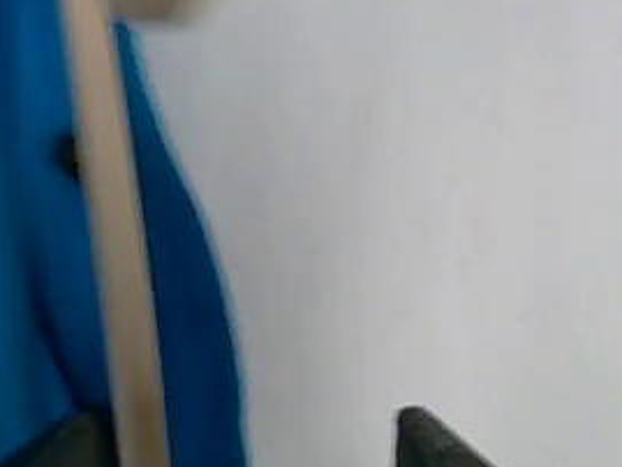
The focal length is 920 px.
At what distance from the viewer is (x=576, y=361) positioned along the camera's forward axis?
0.558 meters

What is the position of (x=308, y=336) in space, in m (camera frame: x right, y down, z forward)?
(-0.001, 0.050, 0.444)

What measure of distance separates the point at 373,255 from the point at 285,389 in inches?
3.45

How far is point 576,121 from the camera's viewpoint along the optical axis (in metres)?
0.587

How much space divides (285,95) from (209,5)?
0.056 m

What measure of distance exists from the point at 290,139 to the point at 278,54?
0.139 feet

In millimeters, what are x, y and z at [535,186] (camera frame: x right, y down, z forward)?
(134, -28, 557)

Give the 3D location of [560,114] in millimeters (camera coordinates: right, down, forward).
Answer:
(154, -73, 579)

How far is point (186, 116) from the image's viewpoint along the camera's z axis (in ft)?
1.386

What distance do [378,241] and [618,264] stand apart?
201 mm

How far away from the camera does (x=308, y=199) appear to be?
456 millimetres

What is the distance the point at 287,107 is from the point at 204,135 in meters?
0.051

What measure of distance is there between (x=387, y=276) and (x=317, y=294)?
46 mm

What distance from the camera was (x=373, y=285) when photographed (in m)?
0.472

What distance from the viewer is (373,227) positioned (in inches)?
18.80

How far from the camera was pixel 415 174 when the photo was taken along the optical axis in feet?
1.642

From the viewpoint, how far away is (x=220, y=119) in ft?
1.421

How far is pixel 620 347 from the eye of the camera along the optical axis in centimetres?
58.5
